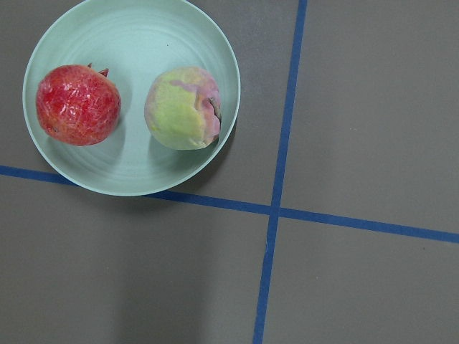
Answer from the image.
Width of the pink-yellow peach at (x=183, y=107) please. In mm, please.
roughly 73mm
